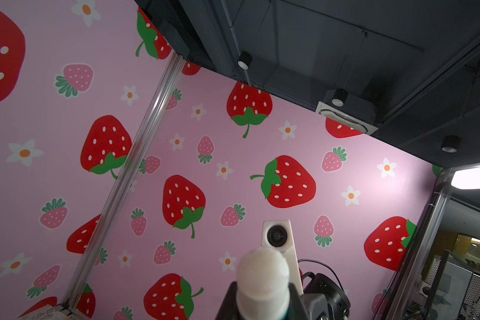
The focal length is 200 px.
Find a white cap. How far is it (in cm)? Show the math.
Position in the image: (263, 267)
Edge pixels: (237, 286), (287, 286)
Span in pixels = 287 − 237 = 50 px
Physical span ≈ 1.7 cm
Distance from the camera = focal length × physical span / span in pixels = 200 × 1.7 / 50 = 6.8 cm
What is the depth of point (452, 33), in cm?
188.2
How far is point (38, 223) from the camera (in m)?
0.555
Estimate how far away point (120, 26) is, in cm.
57.5
